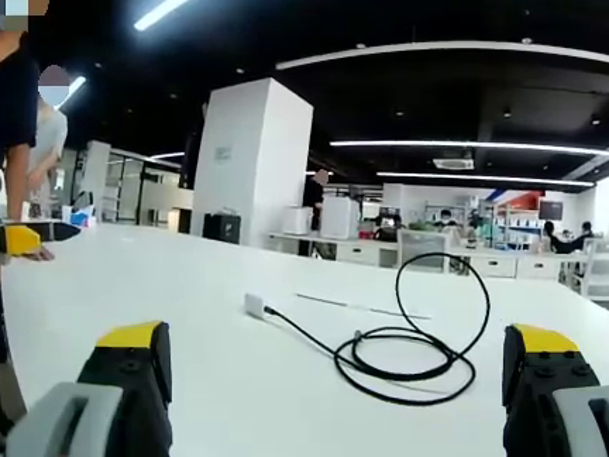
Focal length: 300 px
Tell me the distance from the camera to the spot at <563, 61>. Give it in metres.
2.03
Camera distance of the spot at <209, 59>? Give it in metres.
3.21
Next: the spot at <253, 205> or the table at <151, 279>, which is closer to the camera?
table at <151, 279>
What is the depth value of the adapter at <254, 306>? Give it in metres.
0.50
Identify the one closer to the camera: the spot at <478, 103> or the spot at <323, 382>.
spot at <323, 382>
Find the distance between the spot at <303, 110> and the camera. Give it in metres.
4.10
